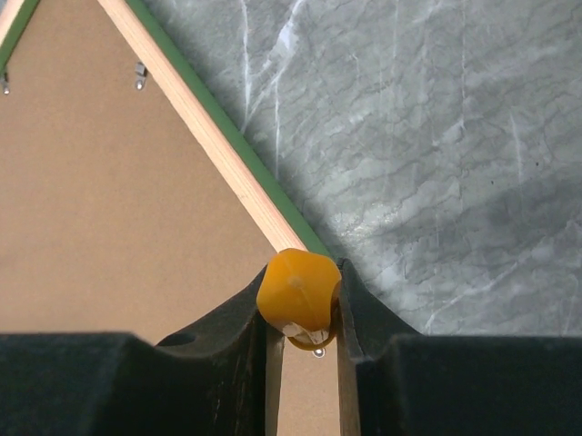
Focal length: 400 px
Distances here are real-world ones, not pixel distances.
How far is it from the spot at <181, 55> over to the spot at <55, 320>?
219 millimeters.

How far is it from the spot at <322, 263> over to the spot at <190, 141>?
162 millimeters.

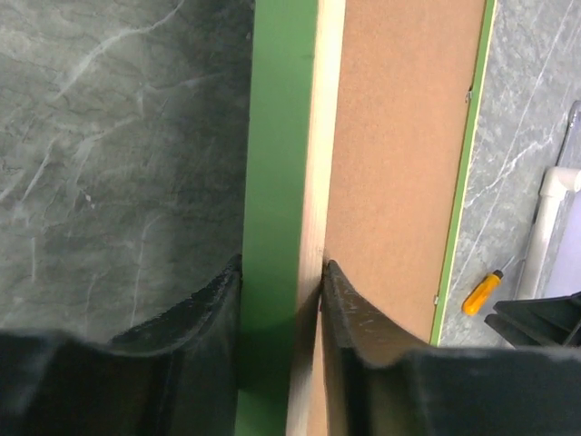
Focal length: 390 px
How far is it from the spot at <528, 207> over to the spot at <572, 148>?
201 millimeters.

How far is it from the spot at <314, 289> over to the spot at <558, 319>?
436 millimeters.

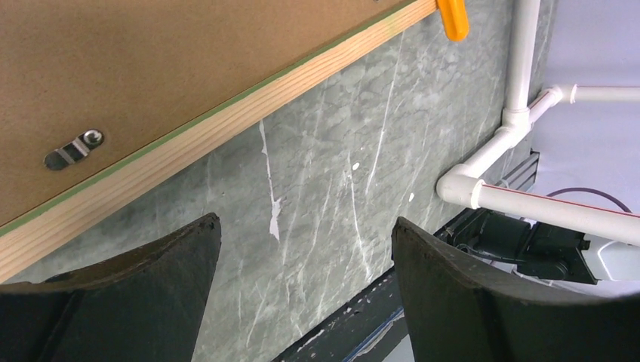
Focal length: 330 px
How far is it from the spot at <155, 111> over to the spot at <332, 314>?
236 millimeters.

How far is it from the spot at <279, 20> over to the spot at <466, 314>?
167 millimeters.

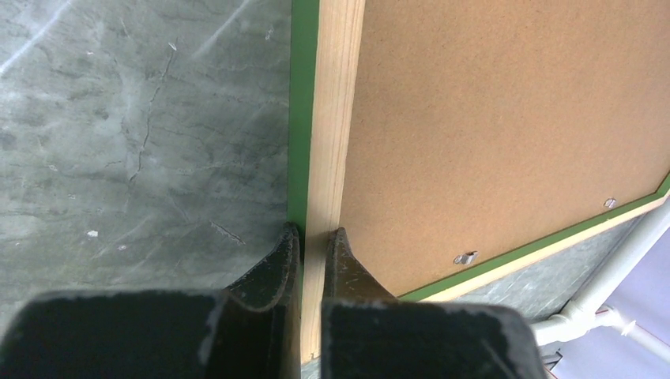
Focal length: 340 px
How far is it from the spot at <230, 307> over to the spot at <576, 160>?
282 millimeters.

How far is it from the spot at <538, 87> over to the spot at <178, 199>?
184 millimeters.

